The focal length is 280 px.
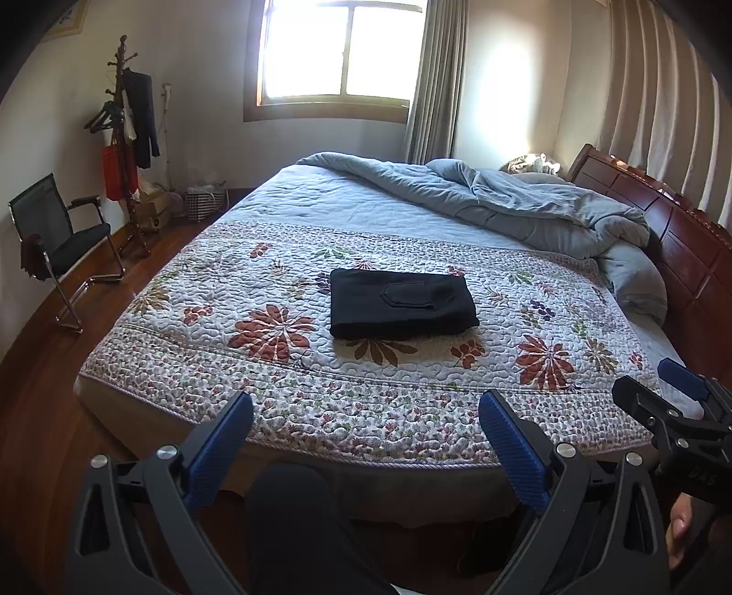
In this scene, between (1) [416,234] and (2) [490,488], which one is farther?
(1) [416,234]

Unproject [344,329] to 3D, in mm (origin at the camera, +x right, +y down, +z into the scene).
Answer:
(-42, 37, 558)

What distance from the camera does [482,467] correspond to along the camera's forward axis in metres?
0.384

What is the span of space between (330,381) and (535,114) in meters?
2.611

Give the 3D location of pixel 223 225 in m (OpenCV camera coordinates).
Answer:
(-0.549, -0.328, 0.948)

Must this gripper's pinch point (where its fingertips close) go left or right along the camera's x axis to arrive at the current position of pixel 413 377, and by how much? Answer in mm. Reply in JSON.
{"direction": "right", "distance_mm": 91}

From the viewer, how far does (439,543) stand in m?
0.601

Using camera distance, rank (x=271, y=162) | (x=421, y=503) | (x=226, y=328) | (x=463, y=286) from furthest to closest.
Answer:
(x=271, y=162), (x=463, y=286), (x=226, y=328), (x=421, y=503)

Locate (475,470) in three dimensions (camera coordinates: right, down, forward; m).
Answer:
(0.182, 0.265, 0.386)

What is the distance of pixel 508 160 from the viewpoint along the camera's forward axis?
1.932 m

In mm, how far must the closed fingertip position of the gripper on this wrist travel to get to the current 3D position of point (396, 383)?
387

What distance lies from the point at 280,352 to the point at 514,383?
0.478m

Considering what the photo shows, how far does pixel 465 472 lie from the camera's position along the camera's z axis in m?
0.387

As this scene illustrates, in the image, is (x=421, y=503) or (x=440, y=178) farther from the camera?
(x=440, y=178)

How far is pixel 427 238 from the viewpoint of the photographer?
1.014 m

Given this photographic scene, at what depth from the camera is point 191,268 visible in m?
0.707

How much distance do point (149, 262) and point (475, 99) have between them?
9.023ft

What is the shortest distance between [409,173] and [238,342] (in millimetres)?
1313

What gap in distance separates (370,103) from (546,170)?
1.493m

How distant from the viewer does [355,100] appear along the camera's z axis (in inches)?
71.21

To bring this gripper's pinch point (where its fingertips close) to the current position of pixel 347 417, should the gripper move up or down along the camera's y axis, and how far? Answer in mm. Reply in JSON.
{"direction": "down", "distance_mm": 139}

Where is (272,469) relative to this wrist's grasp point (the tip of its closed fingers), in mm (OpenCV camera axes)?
(-134, 196, 214)

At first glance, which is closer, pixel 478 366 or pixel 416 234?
pixel 478 366

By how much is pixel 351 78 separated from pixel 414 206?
1.504 metres

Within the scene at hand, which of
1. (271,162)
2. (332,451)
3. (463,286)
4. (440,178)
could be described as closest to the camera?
(332,451)

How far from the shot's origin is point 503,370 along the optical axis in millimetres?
534

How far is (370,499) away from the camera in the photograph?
0.434 metres
